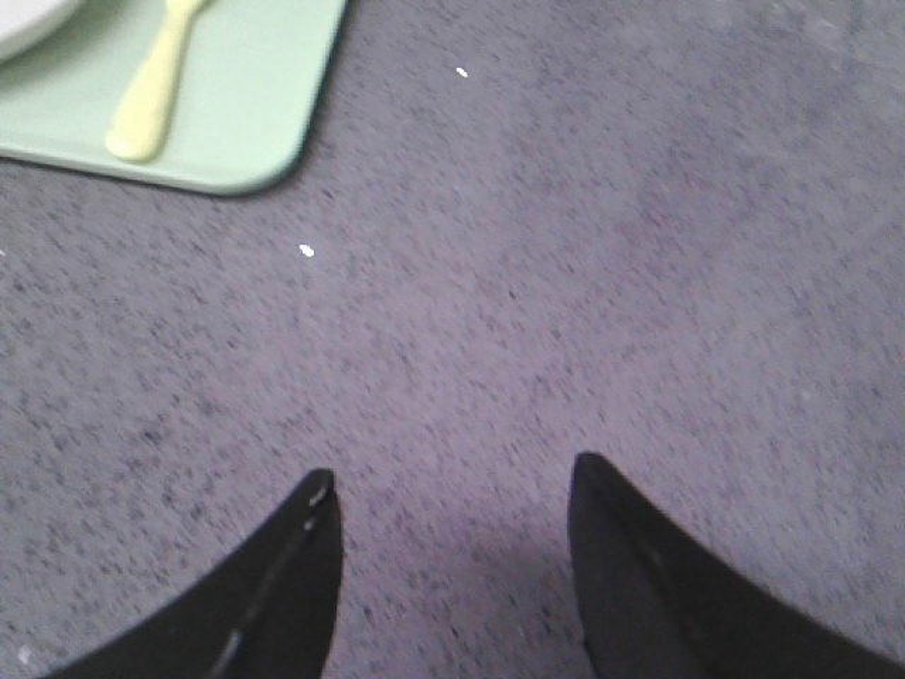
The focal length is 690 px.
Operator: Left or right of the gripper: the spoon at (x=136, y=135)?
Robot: left
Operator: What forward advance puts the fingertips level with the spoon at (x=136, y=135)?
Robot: 23.0 cm
